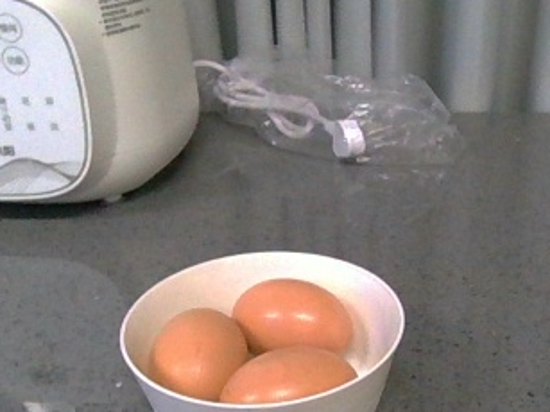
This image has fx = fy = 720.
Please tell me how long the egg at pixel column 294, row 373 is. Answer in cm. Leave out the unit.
4.8
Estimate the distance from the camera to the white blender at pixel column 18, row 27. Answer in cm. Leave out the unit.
42.2
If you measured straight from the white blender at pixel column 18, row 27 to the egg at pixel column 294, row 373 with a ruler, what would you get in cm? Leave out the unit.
29.9
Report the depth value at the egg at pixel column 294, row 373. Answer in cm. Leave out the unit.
27.3
